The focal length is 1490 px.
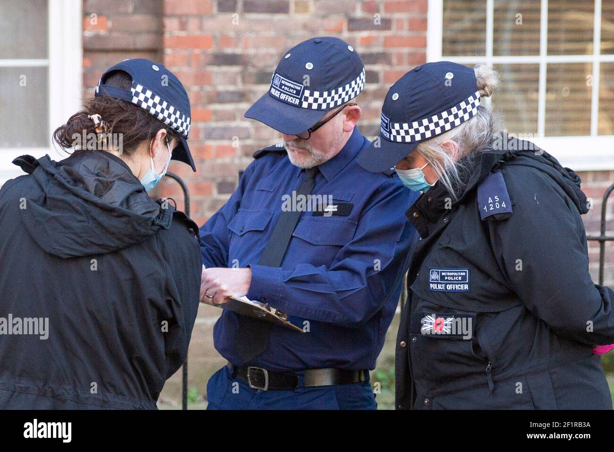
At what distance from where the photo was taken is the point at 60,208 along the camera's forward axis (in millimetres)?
3807

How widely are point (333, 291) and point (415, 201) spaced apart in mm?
542

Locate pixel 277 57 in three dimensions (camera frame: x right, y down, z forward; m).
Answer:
(-0.18, -1.03, 9.11)

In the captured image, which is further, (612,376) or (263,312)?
(612,376)

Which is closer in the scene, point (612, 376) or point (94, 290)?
point (94, 290)

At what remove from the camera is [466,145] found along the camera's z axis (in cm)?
468

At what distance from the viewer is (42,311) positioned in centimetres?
380

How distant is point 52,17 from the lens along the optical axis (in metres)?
9.22

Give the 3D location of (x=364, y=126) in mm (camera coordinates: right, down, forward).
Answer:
(362, -624, 9383)

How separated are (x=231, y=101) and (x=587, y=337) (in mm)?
5144

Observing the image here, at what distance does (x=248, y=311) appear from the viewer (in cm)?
511

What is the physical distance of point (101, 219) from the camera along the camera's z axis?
3.76m

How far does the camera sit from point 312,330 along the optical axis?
5281 millimetres

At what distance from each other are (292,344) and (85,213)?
1.63 m

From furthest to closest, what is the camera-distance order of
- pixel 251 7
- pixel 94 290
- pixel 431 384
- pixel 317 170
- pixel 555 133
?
pixel 555 133, pixel 251 7, pixel 317 170, pixel 431 384, pixel 94 290

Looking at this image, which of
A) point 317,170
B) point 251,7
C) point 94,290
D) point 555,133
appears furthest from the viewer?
point 555,133

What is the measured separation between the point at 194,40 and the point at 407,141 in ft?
14.4

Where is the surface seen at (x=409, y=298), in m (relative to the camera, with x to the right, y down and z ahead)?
(0.33, 0.23, 4.79)

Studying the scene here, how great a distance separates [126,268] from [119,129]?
1.54ft

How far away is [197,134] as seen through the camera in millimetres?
9125

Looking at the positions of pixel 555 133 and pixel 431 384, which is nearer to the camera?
pixel 431 384

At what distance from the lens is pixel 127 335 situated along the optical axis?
3.91m

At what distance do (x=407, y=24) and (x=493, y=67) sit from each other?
1132 millimetres
